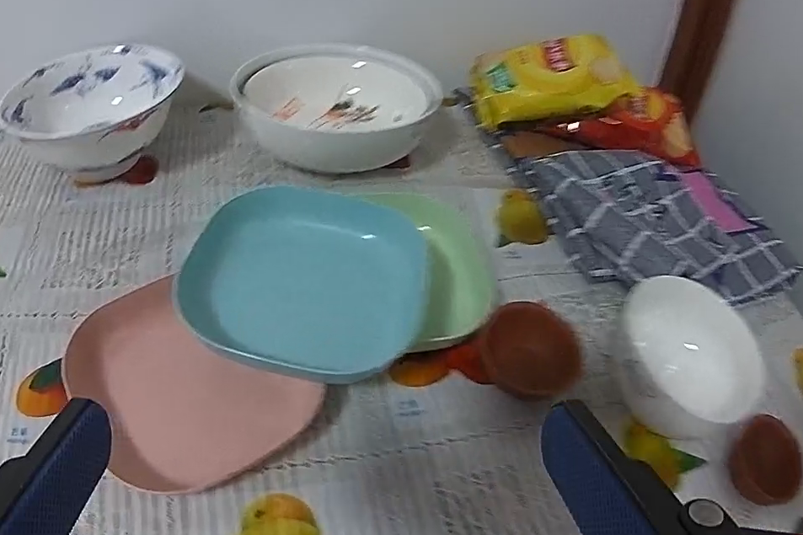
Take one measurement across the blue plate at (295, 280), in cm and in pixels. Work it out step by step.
Real size ≈ 14.6 cm
Opposite edges: (190, 253), (424, 311)
Apparent size = √((424 − 190)² + (311 − 253)²) = 241 px
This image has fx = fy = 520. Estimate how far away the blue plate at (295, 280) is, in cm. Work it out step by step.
Distance = focal length × real size ÷ apparent size = 520 × 14.6 ÷ 241 = 31.5 cm
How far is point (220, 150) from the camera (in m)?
0.494
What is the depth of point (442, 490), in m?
0.270
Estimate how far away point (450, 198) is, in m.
0.456
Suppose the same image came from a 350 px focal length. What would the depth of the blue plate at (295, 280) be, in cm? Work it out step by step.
Distance = focal length × real size ÷ apparent size = 350 × 14.6 ÷ 241 = 21.2 cm
